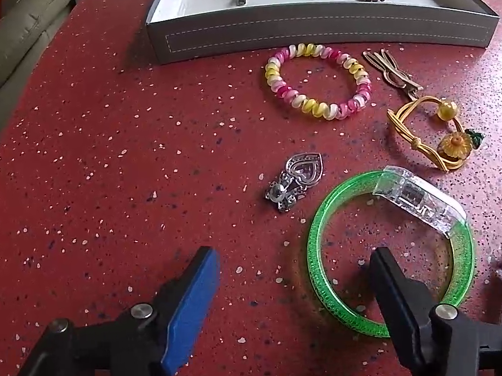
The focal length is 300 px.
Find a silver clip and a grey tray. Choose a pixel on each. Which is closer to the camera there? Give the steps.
Silver clip: at (303, 172), depth ~ 14.3 cm
Grey tray: at (193, 17), depth ~ 17.2 cm
Compare the depths: 14.3 < 17.2
Closer: silver clip
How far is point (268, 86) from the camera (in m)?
0.184
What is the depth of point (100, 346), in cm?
6.0
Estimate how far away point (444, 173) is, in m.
0.150
